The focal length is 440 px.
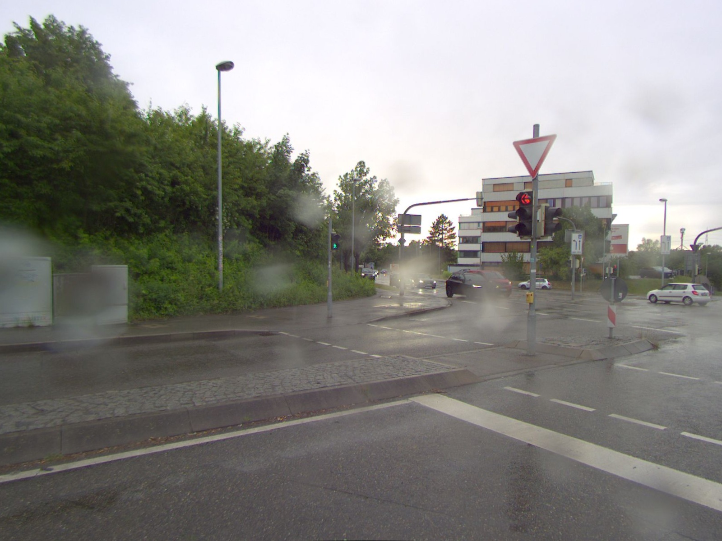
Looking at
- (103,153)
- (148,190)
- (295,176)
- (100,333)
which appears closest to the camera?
(100,333)

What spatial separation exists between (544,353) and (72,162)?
44.6 feet

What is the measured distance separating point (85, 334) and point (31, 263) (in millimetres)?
2776

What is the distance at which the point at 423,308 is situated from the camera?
18.1 meters

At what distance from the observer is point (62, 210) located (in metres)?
13.8

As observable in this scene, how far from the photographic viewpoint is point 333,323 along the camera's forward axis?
1306cm

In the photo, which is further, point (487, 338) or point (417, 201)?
point (417, 201)

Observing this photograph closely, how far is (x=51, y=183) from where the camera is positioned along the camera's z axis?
1364 cm

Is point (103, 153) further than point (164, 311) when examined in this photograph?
Yes

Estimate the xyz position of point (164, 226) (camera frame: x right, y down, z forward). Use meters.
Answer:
(-7.40, -1.61, 16.78)

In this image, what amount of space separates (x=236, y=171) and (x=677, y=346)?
1756cm

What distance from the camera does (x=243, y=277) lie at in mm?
16907

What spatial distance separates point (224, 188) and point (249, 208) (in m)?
3.05

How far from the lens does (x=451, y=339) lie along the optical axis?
10.1 m

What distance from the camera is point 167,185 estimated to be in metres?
16.7

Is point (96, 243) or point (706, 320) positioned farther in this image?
point (706, 320)

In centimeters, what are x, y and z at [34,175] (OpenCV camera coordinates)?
(-957, -268, 1315)

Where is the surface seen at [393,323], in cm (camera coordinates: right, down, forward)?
(94, 151, 1299)

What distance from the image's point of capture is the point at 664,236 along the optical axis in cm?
3655

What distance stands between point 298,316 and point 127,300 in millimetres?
4866

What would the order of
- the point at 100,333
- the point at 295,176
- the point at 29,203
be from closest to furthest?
the point at 100,333
the point at 29,203
the point at 295,176

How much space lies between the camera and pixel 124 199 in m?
13.6

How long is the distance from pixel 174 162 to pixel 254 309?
649 cm
